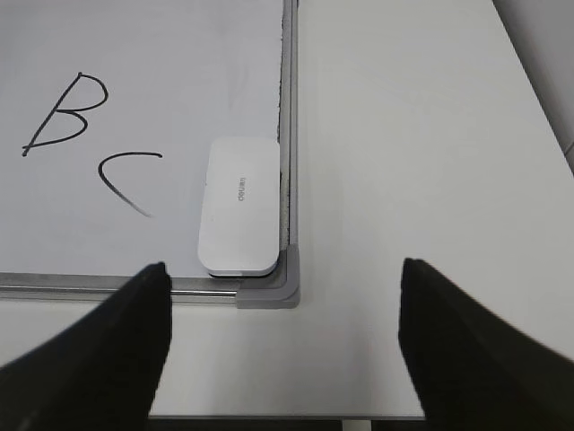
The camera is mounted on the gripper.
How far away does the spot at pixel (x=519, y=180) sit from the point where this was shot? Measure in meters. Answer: 0.404
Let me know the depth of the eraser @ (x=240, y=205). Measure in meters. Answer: 0.353
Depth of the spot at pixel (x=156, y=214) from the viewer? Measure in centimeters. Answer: 36.5
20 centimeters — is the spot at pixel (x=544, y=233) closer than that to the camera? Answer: No.
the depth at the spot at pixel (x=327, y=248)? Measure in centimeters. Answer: 35.7
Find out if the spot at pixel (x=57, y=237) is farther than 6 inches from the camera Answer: Yes.
